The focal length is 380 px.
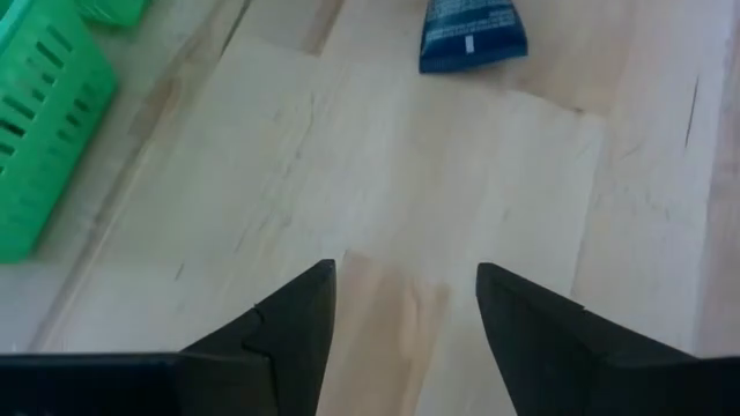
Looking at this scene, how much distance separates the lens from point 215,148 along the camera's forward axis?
16.3 centimetres

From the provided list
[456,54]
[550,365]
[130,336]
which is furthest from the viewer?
[456,54]

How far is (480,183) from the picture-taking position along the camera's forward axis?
0.160 metres

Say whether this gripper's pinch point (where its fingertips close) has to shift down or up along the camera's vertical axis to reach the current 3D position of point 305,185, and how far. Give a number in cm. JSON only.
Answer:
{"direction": "up", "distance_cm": 3.0}

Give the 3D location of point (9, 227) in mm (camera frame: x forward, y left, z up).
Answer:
(132, 130, -6)

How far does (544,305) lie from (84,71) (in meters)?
0.178

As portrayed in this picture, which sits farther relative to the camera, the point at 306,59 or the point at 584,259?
the point at 306,59

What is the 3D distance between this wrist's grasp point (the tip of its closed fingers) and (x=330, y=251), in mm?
50

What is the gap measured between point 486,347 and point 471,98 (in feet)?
0.351

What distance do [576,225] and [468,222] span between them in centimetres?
4.5

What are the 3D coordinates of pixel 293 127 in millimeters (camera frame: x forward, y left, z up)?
(166, 36, 37)

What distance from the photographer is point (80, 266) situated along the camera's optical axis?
0.148 m

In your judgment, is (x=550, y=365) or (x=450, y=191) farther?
(x=450, y=191)

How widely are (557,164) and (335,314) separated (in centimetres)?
11.4

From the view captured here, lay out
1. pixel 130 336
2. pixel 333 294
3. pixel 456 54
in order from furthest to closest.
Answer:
pixel 456 54 → pixel 130 336 → pixel 333 294

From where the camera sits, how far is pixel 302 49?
0.581 ft

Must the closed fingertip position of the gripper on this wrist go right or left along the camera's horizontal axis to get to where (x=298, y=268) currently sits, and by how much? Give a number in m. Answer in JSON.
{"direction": "left", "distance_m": 0.040}

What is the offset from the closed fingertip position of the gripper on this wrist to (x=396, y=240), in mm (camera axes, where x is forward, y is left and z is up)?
(43, 1, 7)

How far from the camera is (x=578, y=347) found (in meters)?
0.062

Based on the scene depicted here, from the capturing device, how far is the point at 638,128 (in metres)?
0.167

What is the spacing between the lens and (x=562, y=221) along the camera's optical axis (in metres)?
0.156

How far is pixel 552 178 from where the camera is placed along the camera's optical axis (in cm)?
16.1

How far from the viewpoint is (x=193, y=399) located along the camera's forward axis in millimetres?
38

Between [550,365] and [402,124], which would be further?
[402,124]

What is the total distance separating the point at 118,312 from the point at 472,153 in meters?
0.157

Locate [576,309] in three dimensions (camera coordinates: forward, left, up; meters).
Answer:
(0.075, -0.041, -0.020)

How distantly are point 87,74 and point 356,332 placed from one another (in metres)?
0.146
